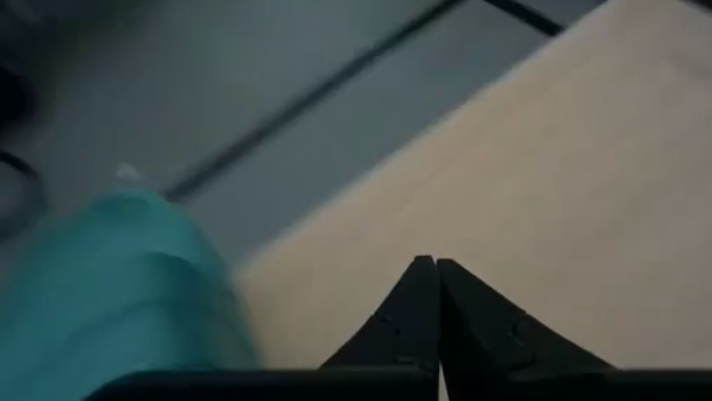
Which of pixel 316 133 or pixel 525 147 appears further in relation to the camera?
pixel 316 133

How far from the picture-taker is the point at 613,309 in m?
0.16

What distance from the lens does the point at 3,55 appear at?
1.97 m

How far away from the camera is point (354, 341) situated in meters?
0.07

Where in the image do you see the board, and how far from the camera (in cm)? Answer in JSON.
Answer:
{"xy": [616, 158], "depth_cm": 19.2}

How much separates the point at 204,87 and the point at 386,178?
1725 mm

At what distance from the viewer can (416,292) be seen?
83mm

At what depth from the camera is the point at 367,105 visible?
1.55 m

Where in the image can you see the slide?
(111,303)

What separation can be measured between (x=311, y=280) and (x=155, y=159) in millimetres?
1603

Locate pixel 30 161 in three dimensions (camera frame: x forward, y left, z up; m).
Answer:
(1.767, 1.198, 0.144)

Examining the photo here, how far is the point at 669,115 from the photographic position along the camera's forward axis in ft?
0.64

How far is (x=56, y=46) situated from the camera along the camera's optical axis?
2111mm

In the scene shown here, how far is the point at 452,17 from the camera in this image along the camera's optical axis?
1683 mm

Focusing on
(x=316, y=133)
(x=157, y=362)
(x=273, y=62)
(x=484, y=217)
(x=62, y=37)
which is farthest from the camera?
(x=62, y=37)

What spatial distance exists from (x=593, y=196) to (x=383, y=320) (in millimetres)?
150

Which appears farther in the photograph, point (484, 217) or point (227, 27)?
point (227, 27)

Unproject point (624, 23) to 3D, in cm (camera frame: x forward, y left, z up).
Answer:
(22.8, -14.3, 9.4)

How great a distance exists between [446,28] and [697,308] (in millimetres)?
1664
